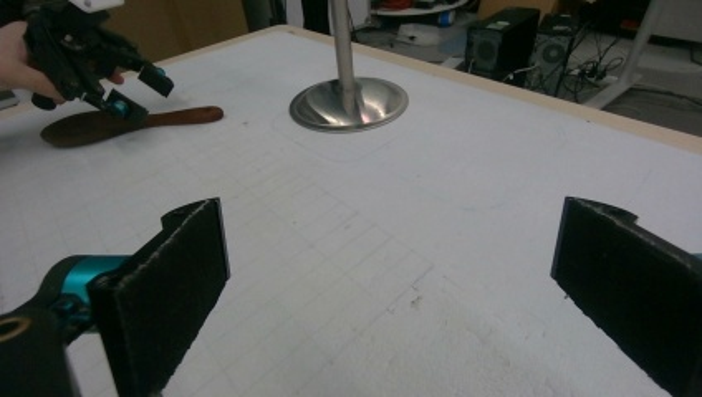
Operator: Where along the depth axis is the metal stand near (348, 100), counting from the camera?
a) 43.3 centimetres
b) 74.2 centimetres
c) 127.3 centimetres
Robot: a
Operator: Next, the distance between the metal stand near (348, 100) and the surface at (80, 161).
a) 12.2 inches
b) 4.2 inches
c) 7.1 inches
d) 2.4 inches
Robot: a
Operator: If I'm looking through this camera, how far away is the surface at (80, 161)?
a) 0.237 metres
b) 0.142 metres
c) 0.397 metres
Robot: c
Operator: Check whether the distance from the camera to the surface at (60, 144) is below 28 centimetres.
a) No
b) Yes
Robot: a
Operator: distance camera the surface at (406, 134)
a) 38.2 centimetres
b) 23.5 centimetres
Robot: a
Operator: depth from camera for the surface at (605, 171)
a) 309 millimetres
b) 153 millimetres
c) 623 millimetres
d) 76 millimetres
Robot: a
